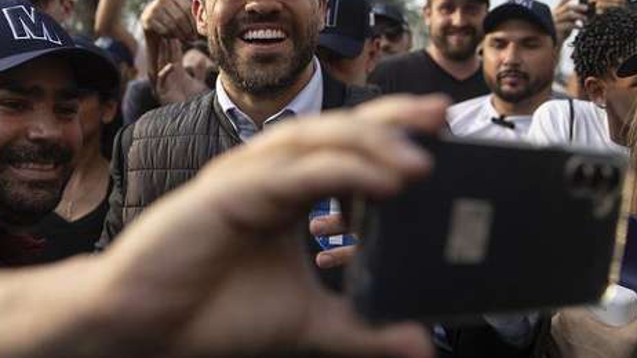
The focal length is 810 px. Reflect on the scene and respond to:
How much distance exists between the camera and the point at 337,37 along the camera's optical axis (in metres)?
3.73

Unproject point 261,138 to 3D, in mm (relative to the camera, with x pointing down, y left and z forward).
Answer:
(-41, 58, 811)

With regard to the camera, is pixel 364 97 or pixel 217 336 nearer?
pixel 217 336

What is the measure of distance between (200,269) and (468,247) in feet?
0.91

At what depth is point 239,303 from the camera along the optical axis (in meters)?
0.86

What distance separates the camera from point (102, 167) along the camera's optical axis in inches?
136

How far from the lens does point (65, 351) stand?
82 cm

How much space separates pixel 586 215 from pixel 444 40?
4.55m

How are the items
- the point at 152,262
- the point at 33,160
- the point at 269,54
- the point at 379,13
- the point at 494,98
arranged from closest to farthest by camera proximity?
1. the point at 152,262
2. the point at 33,160
3. the point at 269,54
4. the point at 494,98
5. the point at 379,13

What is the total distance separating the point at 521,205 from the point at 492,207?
0.04m

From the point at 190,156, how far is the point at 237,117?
0.20 metres

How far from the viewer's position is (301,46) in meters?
2.50

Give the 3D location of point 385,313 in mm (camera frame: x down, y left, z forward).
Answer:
(133, -66, 810)

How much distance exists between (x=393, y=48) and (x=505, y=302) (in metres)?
6.15

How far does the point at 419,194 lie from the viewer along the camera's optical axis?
2.66 feet

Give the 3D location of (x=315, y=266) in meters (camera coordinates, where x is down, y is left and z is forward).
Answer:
(0.22, 0.01, 2.03)

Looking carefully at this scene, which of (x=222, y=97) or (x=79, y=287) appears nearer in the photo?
(x=79, y=287)

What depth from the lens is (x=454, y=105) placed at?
193 inches

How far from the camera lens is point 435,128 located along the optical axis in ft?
2.64

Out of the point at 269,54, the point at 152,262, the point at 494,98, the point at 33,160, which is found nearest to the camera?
the point at 152,262

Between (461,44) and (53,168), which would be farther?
(461,44)

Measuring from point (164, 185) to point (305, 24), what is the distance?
669 millimetres

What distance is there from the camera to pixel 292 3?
2.49m
